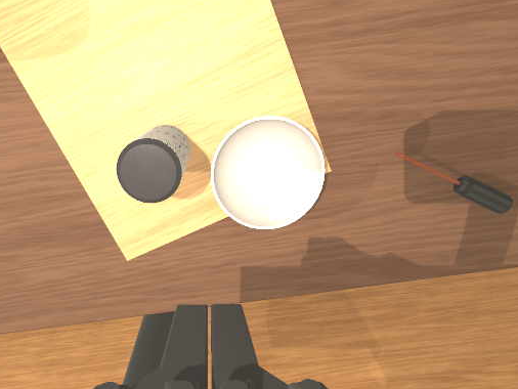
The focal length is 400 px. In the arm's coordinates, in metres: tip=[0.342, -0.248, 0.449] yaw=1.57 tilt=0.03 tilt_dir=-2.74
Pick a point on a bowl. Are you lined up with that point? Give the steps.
Bowl: pixel (267, 172)
Going straight down, the gripper lands at: (212, 152)
Offset right in the picture ≈ 0.062 m
Offset up in the picture ≈ -0.022 m
Picture right, in the arm's axes = (cos(yaw), sin(yaw)) = (cos(1.57), sin(1.57)) = (0.001, 1.000)
Picture up, in the arm's axes = (-sin(yaw), cos(yaw)) = (-1.000, 0.001)
Move = offset right · picture right + offset up · picture up = 0.062 · (0.001, 1.000) + (-0.022) · (-1.000, 0.001) = (0.022, 0.062) m
Goal = tip + move = (0.342, -0.248) + (0.022, 0.062) = (0.364, -0.186) m
Length of the move = √(0.022² + 0.062²) = 0.066 m
Lined up (within 0.02 m)? 0.066 ≥ 0.02, so no
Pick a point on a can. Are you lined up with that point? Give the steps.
Can: pixel (154, 164)
Going straight down, the gripper lands at: (212, 152)
Offset right in the picture ≈ -0.046 m
Offset up in the picture ≈ 0.010 m (measured parallel to the ground, though from here the point appears below the landing spot)
Picture right, in the arm's axes = (cos(yaw), sin(yaw)) = (cos(1.57), sin(1.57)) = (0.001, 1.000)
Picture up, in the arm's axes = (-sin(yaw), cos(yaw)) = (-1.000, 0.001)
Move = offset right · picture right + offset up · picture up = -0.046 · (0.001, 1.000) + 0.010 · (-1.000, 0.001) = (-0.010, -0.046) m
Goal = tip + move = (0.342, -0.248) + (-0.010, -0.046) = (0.332, -0.294) m
Length of the move = √((-0.010)² + (-0.046)²) = 0.047 m
Lined up (within 0.02 m)? 0.047 ≥ 0.02, so no
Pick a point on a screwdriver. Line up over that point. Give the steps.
Screwdriver: pixel (473, 189)
Going straight down, the gripper lands at: (212, 152)
Offset right in the picture ≈ 0.291 m
Offset up in the picture ≈ -0.038 m
Picture right, in the arm's axes = (cos(yaw), sin(yaw)) = (cos(1.57), sin(1.57)) = (0.001, 1.000)
Picture up, in the arm's axes = (-sin(yaw), cos(yaw)) = (-1.000, 0.001)
Move = offset right · picture right + offset up · picture up = 0.291 · (0.001, 1.000) + (-0.038) · (-1.000, 0.001) = (0.038, 0.291) m
Goal = tip + move = (0.342, -0.248) + (0.038, 0.291) = (0.380, 0.043) m
Length of the move = √(0.038² + 0.291²) = 0.293 m
Lined up already (within 0.02 m)? 0.293 ≥ 0.02, so no
